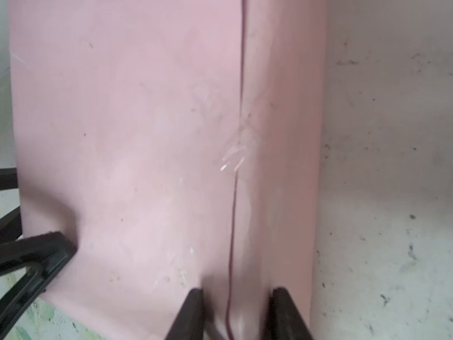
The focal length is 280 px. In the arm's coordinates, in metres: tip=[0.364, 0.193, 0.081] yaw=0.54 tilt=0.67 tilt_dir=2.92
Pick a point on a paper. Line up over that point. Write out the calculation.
Paper: at (168, 96)
Going straight down, the gripper lands at: (234, 305)
Error right in the picture ≈ -0.020 m
Error up in the picture ≈ 0.066 m
Picture right, in the arm's axes = (cos(yaw), sin(yaw)) = (cos(0.54), sin(0.54)) = (0.858, 0.514)
Picture up, in the arm's axes = (-sin(yaw), cos(yaw)) = (-0.514, 0.858)
Move = error right · picture right + error up · picture up = -0.020 · (0.858, 0.514) + 0.066 · (-0.514, 0.858) = (-0.051, 0.046) m
New position = tip + move = (0.364, 0.193) + (-0.051, 0.046) = (0.313, 0.239) m
Length of the move = √((-0.051)² + 0.046²) = 0.069 m
Lined up already (within 0.02 m)? 0.069 ≥ 0.02, so no
